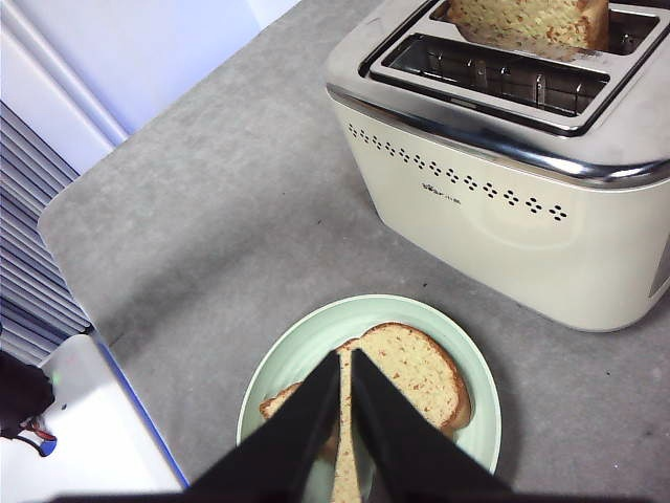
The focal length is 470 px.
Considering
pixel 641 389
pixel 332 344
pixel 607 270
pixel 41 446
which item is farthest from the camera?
pixel 41 446

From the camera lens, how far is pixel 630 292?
29.5 centimetres

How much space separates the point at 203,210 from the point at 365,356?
1.698 ft

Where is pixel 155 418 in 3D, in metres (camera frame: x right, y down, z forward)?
(-0.174, 0.156, 0.439)

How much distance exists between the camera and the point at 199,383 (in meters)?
0.45

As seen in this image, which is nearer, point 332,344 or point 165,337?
point 332,344

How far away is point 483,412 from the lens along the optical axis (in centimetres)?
34.4

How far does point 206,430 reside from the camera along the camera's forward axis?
41.5 cm

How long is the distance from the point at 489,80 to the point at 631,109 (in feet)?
0.34

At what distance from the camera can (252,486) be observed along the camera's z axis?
2.64 inches

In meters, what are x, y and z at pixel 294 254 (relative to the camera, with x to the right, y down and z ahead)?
(-0.052, 0.004, 0.501)

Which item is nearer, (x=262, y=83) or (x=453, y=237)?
(x=453, y=237)

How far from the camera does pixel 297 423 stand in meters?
0.08

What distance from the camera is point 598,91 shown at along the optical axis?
0.26m

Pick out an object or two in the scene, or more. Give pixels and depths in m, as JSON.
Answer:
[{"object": "plate", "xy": [314, 335], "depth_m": 0.412}]

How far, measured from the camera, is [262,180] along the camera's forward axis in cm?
58.9

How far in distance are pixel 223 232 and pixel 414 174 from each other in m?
0.30

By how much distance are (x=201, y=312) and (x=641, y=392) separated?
0.39m
